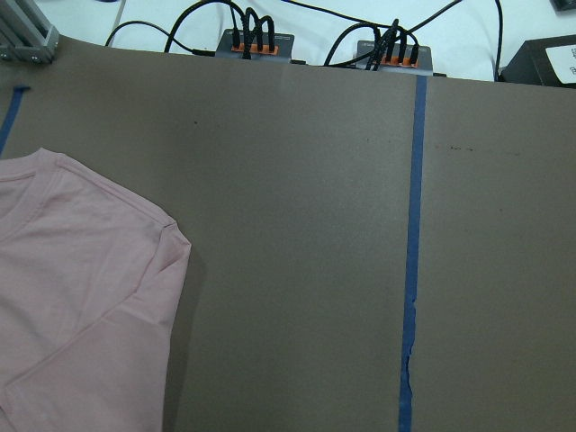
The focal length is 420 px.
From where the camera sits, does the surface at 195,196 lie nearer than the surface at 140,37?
yes

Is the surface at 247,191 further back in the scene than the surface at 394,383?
yes

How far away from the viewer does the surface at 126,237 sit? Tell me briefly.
Close to 37.3cm.

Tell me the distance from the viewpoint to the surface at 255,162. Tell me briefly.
39.4cm or so.

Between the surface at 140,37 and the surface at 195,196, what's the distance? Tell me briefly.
About 31.3cm.

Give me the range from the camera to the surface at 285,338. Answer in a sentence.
It's 34.4cm away.

